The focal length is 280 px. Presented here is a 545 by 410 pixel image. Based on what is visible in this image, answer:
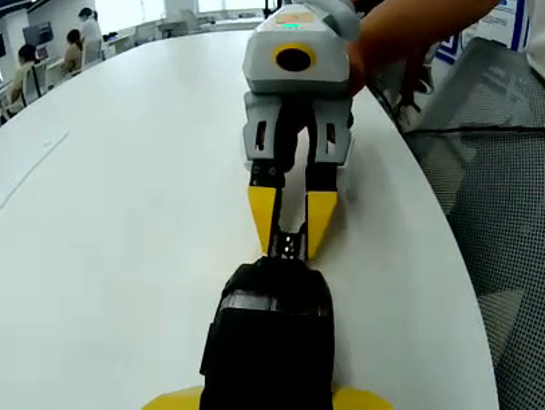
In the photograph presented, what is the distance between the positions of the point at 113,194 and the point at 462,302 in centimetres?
35.3

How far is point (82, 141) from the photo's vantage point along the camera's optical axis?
0.400 metres

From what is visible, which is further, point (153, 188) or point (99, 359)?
point (153, 188)

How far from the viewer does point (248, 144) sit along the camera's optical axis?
0.725 ft

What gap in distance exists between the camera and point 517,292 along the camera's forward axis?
0.162 m

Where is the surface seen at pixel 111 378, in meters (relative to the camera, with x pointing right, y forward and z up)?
(-0.107, 0.138, -0.108)

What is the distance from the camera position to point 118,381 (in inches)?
5.41

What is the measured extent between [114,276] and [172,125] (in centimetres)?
27.3

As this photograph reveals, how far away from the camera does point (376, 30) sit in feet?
0.879

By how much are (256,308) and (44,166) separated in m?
0.464

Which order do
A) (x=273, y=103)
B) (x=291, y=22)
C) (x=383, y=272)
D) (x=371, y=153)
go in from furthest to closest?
(x=371, y=153)
(x=273, y=103)
(x=383, y=272)
(x=291, y=22)

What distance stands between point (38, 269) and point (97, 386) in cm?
14.5

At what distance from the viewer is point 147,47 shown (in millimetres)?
1268

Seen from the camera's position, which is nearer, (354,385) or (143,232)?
(354,385)

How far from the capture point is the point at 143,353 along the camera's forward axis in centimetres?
15.4

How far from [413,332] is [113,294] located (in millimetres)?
224

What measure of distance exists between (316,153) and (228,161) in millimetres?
135

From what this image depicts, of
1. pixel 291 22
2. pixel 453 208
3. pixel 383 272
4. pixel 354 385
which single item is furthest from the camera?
pixel 453 208

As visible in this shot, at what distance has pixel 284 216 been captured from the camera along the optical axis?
250 millimetres

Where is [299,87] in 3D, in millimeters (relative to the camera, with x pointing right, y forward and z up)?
(20, 209, 92)

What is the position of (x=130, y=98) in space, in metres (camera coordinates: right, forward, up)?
(-0.310, 0.545, 0.245)

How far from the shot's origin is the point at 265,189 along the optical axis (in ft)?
0.693

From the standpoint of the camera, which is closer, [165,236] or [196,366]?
[196,366]
